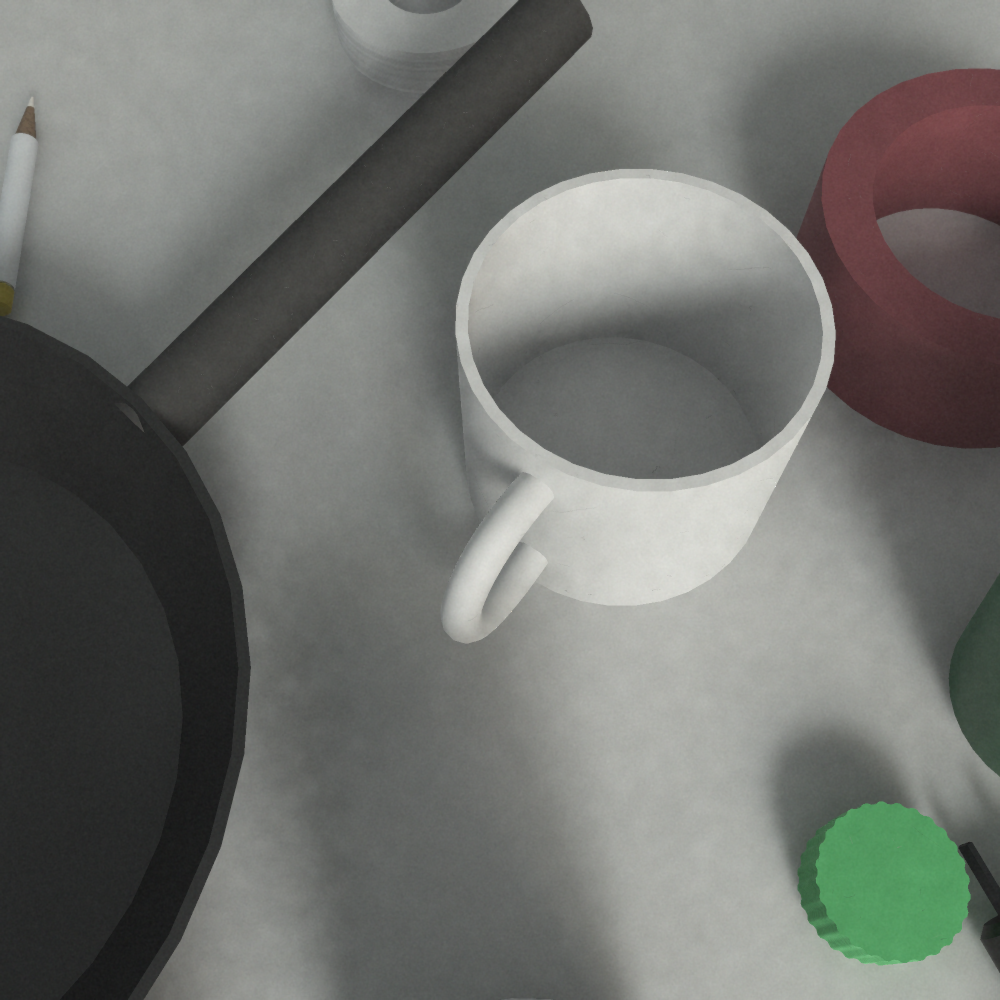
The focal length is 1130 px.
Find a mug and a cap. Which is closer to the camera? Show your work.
Mug: pixel (628, 384), depth ~ 35.1 cm
Cap: pixel (884, 885), depth ~ 27.6 cm
Comparison: 27.6 < 35.1
Closer to the camera: cap
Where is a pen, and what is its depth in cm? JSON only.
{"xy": [16, 203], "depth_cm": 37.5}
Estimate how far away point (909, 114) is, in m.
0.337
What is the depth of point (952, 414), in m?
0.329
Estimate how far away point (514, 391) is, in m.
0.350
